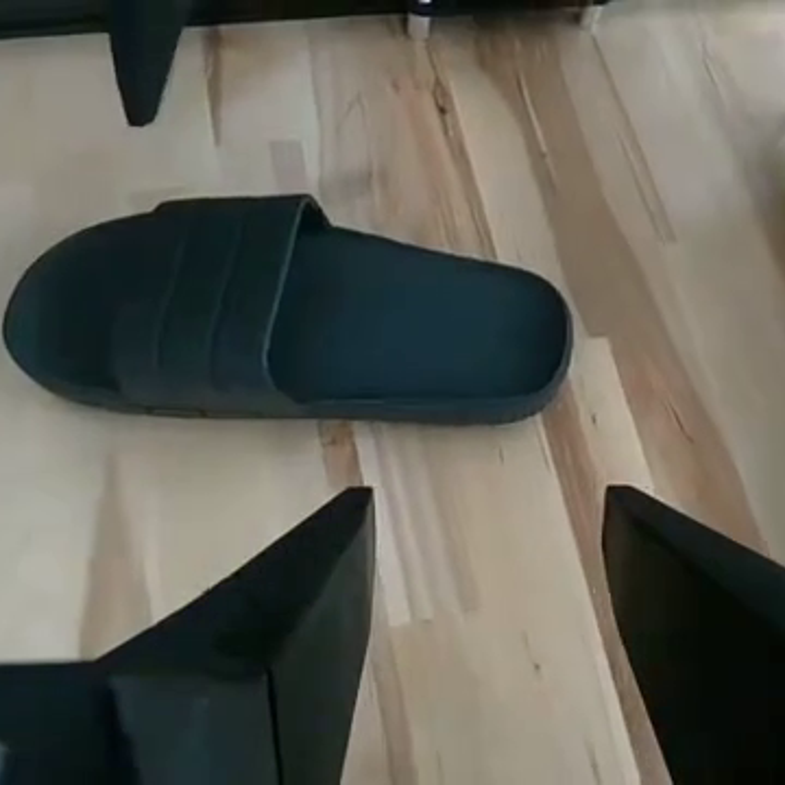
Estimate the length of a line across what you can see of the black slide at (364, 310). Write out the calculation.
Actual span ≈ 23.9 cm
Edge pixels: (12, 300), (570, 316)
Span in the image = √((570 - 12)² + (316 - 300)²) = 558 px
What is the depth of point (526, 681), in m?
0.292
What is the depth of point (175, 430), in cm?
31.1
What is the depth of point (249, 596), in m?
0.070
